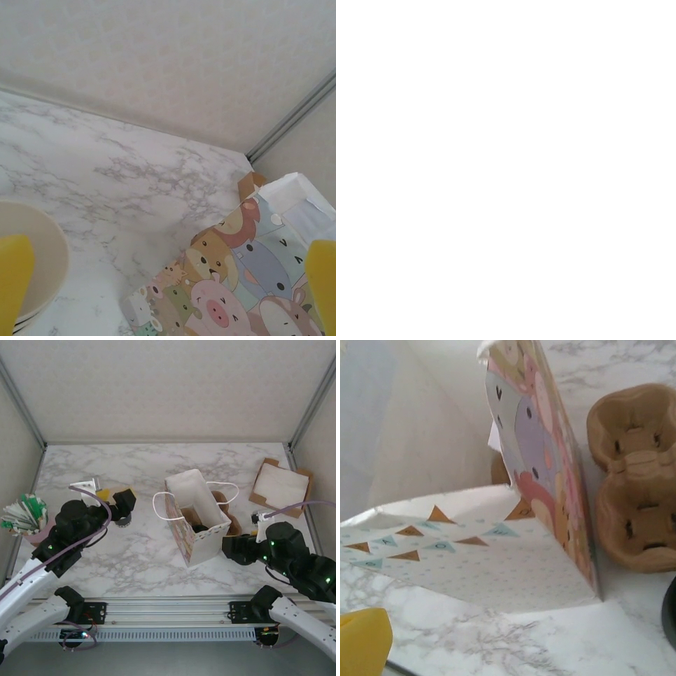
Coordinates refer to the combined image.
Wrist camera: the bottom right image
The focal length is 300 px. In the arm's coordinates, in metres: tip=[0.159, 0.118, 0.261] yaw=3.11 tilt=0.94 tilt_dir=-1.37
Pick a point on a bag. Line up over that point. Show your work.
Bag: at (544, 460)
Spot straight below the gripper: (615, 652)
Offset right in the picture ≈ -0.006 m
Offset up in the picture ≈ 0.084 m
Picture right, in the arm's axes = (cos(yaw), sin(yaw)) = (cos(3.11), sin(3.11)) = (-1.000, 0.032)
Picture up, in the arm's axes = (-sin(yaw), cos(yaw)) = (-0.032, -1.000)
Move = offset right * picture right + offset up * picture up = -0.006 * (-1.000, 0.032) + 0.084 * (-0.032, -1.000) = (0.003, -0.084) m
Target = tip + move = (0.159, 0.118) + (0.003, -0.084) = (0.162, 0.034) m
Length of the move = sqrt(0.003^2 + (-0.084)^2) = 0.084 m
Lined up to begin with (within 0.02 m)? 0.084 >= 0.02, so no
